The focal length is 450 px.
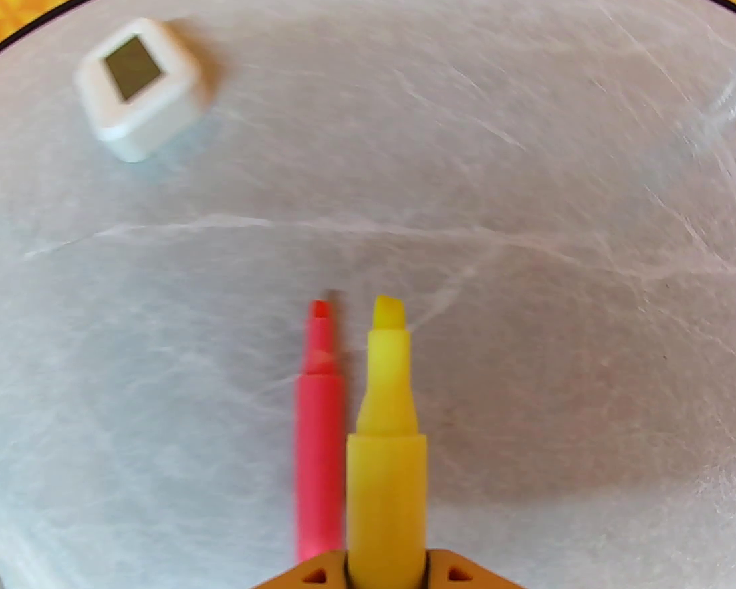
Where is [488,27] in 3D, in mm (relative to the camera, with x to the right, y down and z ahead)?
(61, -139, 193)

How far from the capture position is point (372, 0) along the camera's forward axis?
20.2 centimetres

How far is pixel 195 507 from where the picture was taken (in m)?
0.144

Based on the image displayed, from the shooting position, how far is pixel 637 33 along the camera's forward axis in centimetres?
19.1

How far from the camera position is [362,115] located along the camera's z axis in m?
0.180

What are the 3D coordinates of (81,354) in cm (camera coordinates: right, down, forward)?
(-12.5, 2.3, 16.3)

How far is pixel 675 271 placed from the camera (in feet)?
0.506

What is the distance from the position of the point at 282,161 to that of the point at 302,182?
0.014 metres

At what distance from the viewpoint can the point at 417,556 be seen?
0.232 feet

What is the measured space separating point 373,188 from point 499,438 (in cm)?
10.3

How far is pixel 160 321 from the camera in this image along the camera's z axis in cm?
16.3

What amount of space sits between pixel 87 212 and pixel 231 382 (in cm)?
11.5

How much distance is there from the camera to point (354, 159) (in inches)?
6.87

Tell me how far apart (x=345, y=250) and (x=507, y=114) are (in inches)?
3.66

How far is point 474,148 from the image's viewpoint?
6.80 inches

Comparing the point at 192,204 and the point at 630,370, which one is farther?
the point at 192,204

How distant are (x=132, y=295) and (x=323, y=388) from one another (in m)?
0.093

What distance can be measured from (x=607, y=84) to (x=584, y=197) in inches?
2.96

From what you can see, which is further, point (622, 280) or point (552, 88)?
point (552, 88)

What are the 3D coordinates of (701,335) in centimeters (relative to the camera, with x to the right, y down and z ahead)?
(13.9, 1.4, 14.6)
